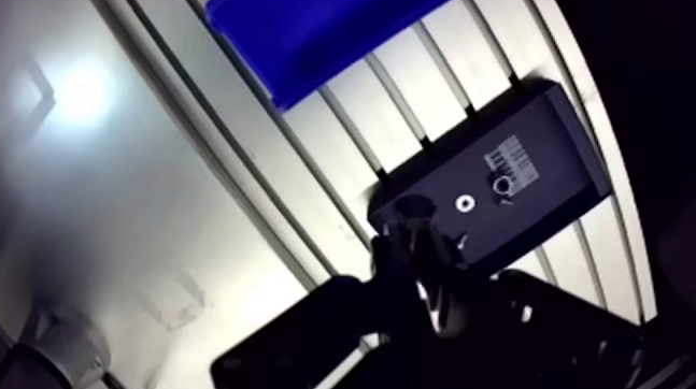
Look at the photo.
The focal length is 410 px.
- What's the range from the camera to the spot at (351,179) (centimetres)?
- 38.6 cm
- How far is the spot at (68,46) located from the spot at (18,123) (centimetres)?
- 12.8 cm
- How far does the spot at (18,123) lie from the point of view of this shot (centimetres)?
- 37.1 cm
- Is the spot at (128,192) less than 30 cm out from the lens?
- No
- How far away does the spot at (517,53) sit from the point where this was shot (centimetres)?
- 32.7 cm
- Check whether the distance from the camera to the spot at (68,46) exceeds 70 cm.
- No
- Say the depth of the spot at (26,92). Give it in centimetres.
- 35.6 cm
